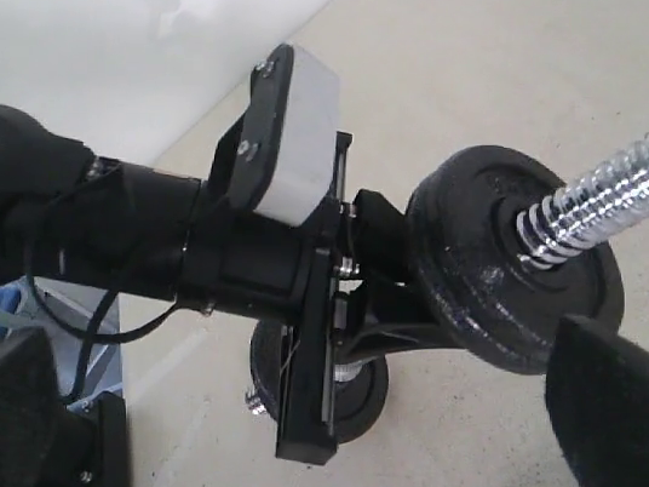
(1) Point (328, 44): less than 40 centimetres from camera? Yes or no?
Solution: no
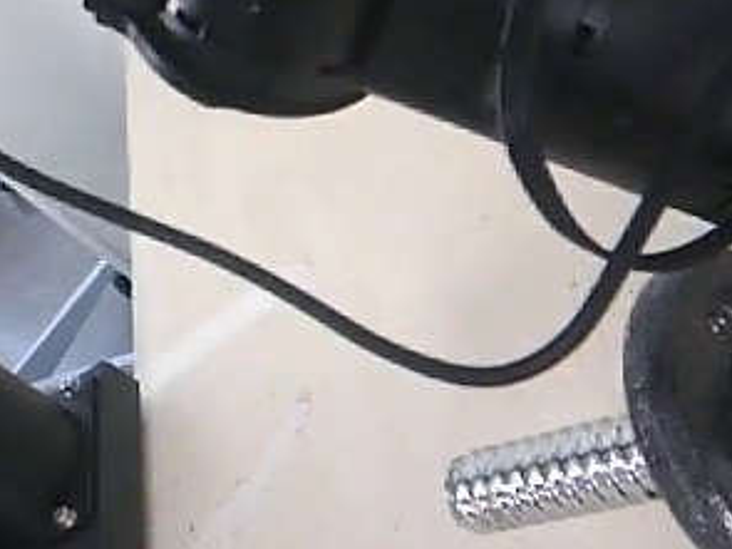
(2) Point (547, 229): less than 40 centimetres from camera? Yes or no?
Solution: no
